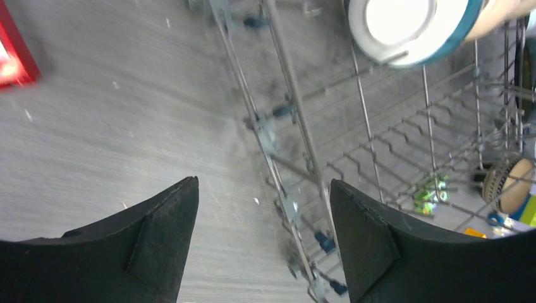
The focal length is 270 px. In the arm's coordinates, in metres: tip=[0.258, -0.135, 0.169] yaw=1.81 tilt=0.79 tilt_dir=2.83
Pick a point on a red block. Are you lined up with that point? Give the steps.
Red block: at (19, 69)
Where the gripper would land if it went straight down: (196, 141)
Offset right in the image ≈ -0.125 m
Offset up in the image ≈ 0.065 m
Image right, in the arm's axes = (cos(yaw), sin(yaw)) = (cos(1.81), sin(1.81)) = (-0.237, 0.972)
Image up, in the arm's axes = (-sin(yaw), cos(yaw)) = (-0.972, -0.237)
Move = offset right · image right + offset up · image up = -0.125 · (-0.237, 0.972) + 0.065 · (-0.972, -0.237) = (-0.034, -0.137) m
Target = tip + move = (0.258, -0.135) + (-0.034, -0.137) = (0.224, -0.272) m
Length of the move = √((-0.034)² + (-0.137)²) = 0.141 m
Lined up (within 0.02 m)? 0.141 ≥ 0.02, so no
